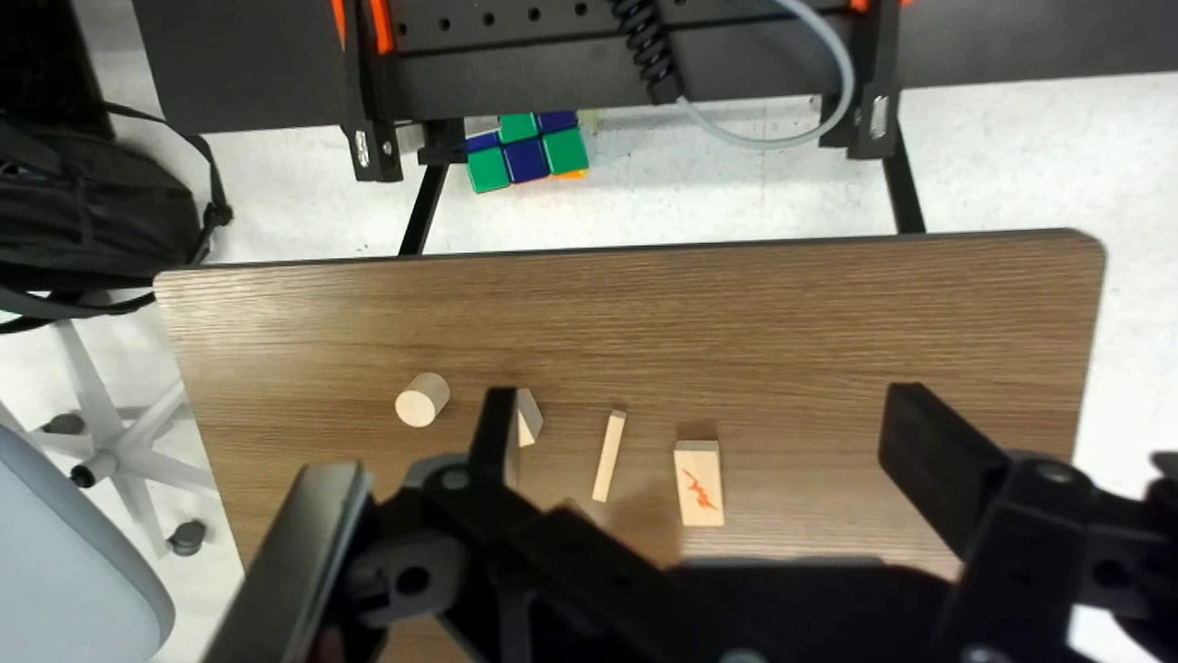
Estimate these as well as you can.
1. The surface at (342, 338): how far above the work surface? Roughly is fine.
roughly 0 centimeters
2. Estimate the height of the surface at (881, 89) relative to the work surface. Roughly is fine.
roughly 4 centimeters
